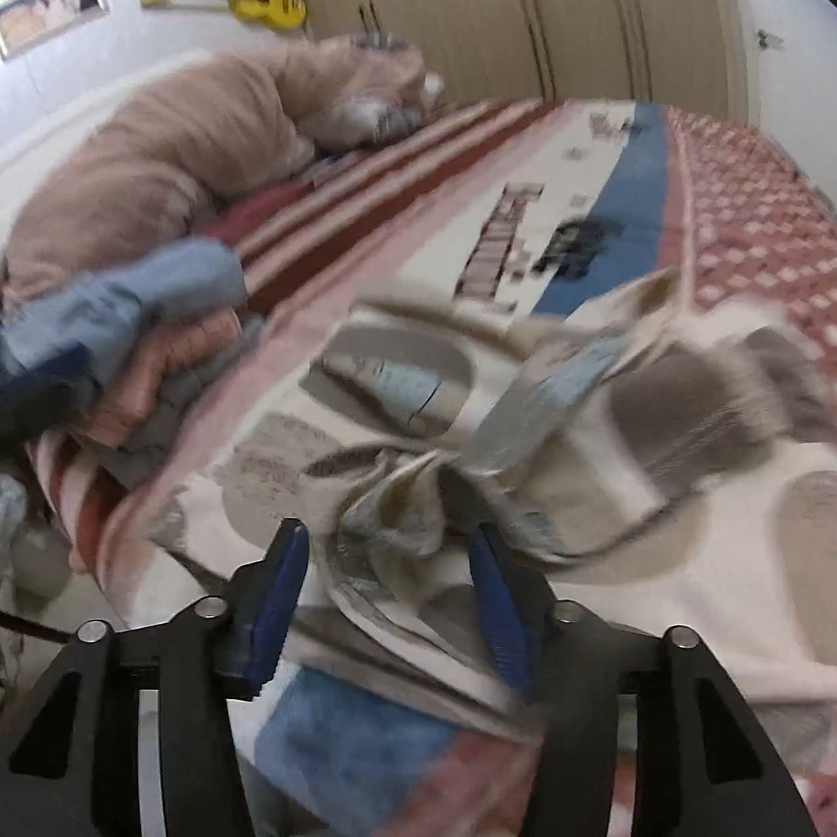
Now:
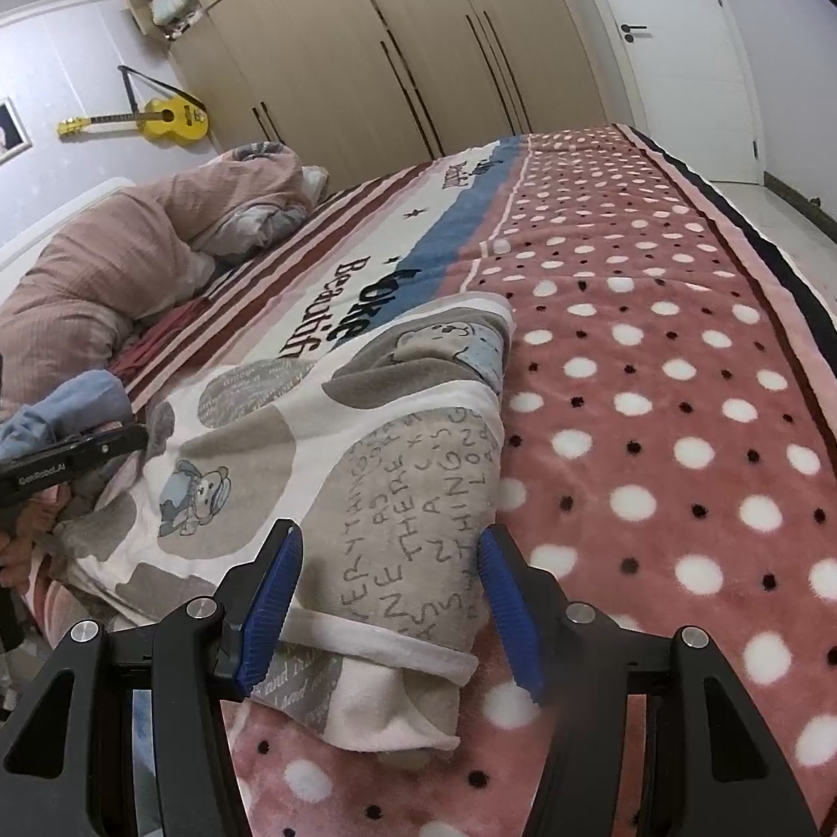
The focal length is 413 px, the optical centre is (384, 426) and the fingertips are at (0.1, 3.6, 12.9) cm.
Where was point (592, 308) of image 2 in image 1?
[819, 350]
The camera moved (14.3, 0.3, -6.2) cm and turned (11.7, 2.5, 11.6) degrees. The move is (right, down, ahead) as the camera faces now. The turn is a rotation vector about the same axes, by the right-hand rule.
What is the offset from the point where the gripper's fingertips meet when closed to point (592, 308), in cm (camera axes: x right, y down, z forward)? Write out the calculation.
In image 1: (819, 350)
Lens distortion: too large to triangulate
Depth by eye: about 24.8 cm
Right of the camera: about 14.2 cm
Down from the camera: about -8.1 cm
From the fingertips = (right, down, depth) - fingertips = (14.2, -8.1, 24.8) - (0.1, 3.6, 12.9) = (14.1, -11.7, 11.9) cm
If I closed now, would that point be between the fingertips? no
